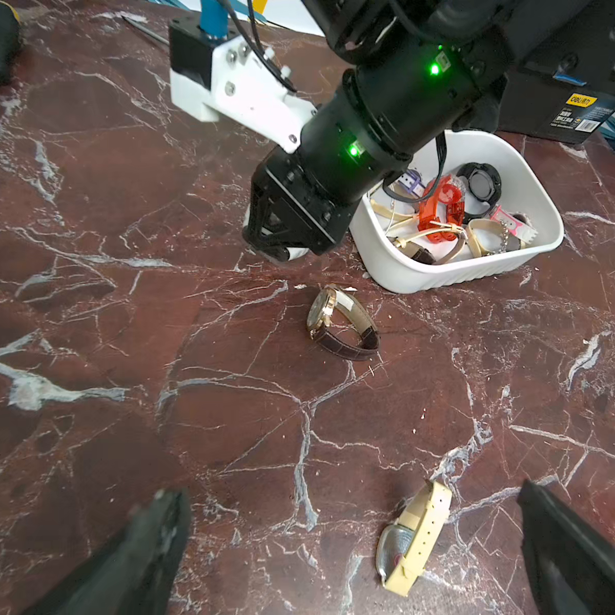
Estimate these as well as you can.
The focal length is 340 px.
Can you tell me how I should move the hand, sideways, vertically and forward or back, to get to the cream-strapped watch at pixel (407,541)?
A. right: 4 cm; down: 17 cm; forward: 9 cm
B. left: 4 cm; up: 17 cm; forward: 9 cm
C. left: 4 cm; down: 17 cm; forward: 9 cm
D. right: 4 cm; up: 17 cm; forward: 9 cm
A
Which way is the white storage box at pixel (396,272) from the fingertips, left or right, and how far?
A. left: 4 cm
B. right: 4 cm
B
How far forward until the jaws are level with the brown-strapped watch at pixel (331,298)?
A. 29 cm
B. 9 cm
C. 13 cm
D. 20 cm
D
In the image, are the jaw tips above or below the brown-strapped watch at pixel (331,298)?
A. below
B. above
A
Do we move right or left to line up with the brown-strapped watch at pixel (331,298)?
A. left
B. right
A
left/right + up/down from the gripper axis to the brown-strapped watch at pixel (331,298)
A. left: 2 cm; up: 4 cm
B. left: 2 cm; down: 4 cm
B
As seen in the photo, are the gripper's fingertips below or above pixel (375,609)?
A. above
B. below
A
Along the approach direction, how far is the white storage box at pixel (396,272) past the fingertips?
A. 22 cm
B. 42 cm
A
